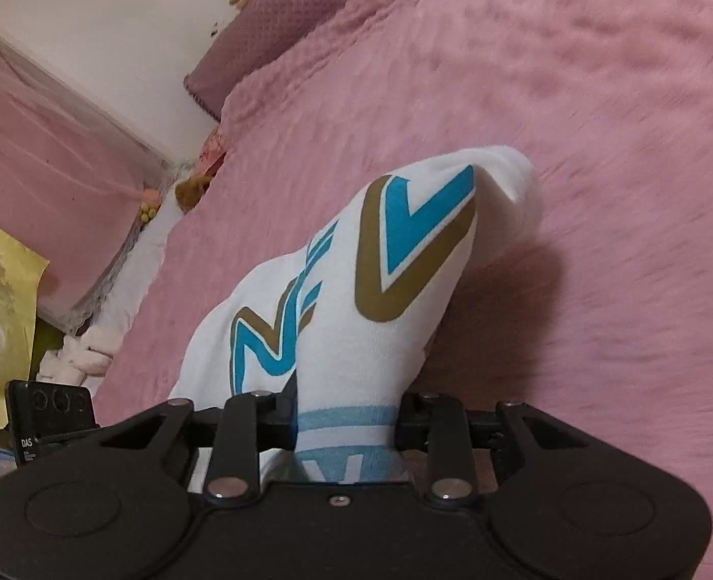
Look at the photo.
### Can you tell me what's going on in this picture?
A black gripper is holding up a bunched piece of white fabric with blue and brown lettering over a pink, fuzzy bedspread.

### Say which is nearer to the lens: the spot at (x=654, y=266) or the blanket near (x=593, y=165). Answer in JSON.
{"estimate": "spot at (x=654, y=266)"}

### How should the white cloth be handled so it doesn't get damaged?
Grip it gently, without yanking

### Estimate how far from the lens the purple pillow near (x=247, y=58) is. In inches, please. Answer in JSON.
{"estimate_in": 53.7}

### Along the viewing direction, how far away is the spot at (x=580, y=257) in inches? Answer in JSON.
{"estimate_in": 7.2}

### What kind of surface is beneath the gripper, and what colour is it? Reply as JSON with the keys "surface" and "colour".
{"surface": "soft blanket or bedspread", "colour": "pink"}

